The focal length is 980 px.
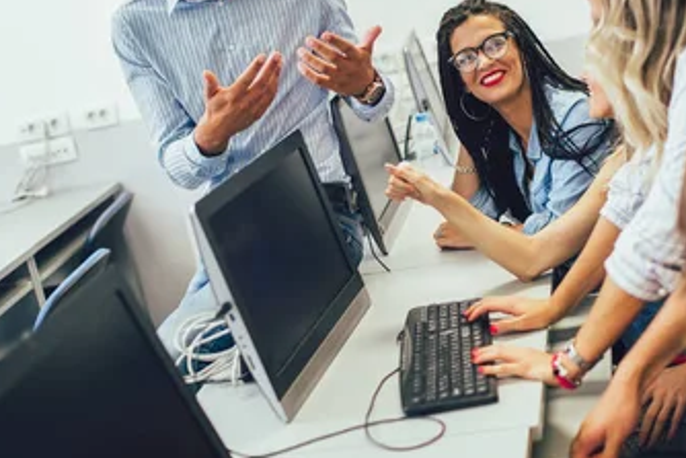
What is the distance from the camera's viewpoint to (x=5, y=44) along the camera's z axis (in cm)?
401

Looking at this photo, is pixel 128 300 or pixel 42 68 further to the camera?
pixel 42 68

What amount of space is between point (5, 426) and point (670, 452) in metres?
1.07

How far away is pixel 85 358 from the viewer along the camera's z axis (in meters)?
1.11

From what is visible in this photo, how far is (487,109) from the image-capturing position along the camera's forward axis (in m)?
2.26

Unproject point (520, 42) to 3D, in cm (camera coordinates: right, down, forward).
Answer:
(40, -42, 217)

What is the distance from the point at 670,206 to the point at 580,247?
21.6 inches

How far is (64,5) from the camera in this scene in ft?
12.8

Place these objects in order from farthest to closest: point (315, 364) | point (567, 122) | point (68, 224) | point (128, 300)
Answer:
point (68, 224) > point (567, 122) > point (315, 364) > point (128, 300)

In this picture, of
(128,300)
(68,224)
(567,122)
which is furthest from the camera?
(68,224)

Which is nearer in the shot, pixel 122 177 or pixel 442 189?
pixel 442 189

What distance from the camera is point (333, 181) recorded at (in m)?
2.16

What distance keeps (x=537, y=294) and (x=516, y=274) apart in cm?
8

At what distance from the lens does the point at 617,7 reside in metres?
1.49

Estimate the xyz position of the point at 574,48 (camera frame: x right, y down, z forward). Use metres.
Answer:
(0.87, -0.68, 3.64)

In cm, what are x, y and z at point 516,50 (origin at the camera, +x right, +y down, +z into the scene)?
(39, -40, 216)

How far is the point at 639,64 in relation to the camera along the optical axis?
151cm

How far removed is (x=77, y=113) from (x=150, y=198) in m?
0.45

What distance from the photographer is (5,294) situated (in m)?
3.39

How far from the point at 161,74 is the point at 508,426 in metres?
1.41

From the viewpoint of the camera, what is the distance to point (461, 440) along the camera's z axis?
1.42 metres

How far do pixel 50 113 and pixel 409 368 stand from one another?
9.23 ft
